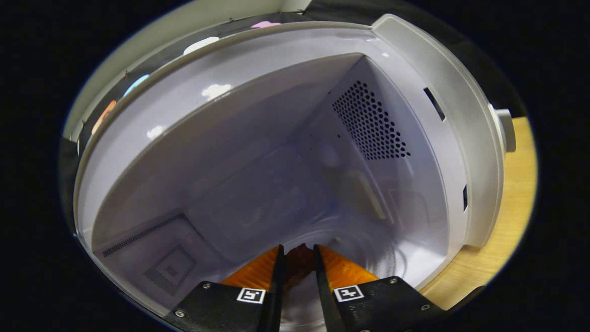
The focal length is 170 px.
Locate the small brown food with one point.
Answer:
(298,261)

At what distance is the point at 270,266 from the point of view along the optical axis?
0.085 m

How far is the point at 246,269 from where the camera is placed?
0.078m

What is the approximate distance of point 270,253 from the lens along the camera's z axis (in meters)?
0.103

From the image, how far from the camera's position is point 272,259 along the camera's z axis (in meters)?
0.094

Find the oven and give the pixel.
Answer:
(284, 165)
